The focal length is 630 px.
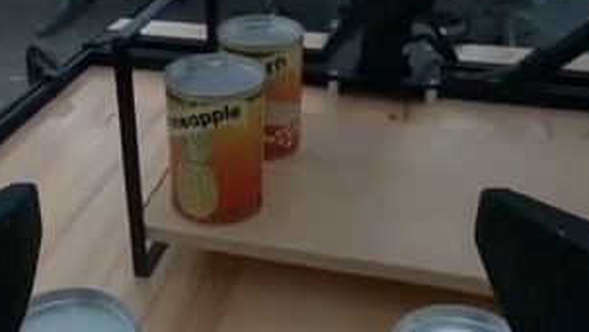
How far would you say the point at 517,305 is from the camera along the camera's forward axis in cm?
10.4

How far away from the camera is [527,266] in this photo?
101mm

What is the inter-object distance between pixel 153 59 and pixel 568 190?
0.49 metres

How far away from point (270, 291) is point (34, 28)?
10.795 feet

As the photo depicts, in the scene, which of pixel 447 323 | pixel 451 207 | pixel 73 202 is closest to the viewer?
pixel 447 323

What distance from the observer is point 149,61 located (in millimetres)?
770

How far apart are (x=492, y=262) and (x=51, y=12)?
12.576 ft

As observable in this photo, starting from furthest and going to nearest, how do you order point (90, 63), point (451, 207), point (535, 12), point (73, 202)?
point (535, 12) > point (90, 63) > point (73, 202) > point (451, 207)

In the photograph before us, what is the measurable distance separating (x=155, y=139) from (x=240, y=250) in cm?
23.3

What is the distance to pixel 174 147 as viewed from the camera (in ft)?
1.36

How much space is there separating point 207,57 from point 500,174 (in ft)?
0.81

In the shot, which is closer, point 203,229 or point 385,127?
point 203,229

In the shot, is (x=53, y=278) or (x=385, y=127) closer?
(x=53, y=278)

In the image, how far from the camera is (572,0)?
3277 mm

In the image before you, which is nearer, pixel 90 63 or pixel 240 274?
pixel 240 274

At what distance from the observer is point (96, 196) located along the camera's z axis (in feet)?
1.76

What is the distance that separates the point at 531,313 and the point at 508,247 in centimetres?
1.0

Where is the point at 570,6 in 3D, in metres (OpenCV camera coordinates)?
(1.335, -0.782, 3.198)

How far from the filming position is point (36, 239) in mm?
102

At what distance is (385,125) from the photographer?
0.58 meters

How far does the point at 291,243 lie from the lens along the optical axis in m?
0.43

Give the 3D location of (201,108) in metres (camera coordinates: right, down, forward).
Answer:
(-0.058, -0.036, 0.387)

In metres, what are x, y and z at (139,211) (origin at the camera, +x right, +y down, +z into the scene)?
(-0.106, 0.031, 0.425)
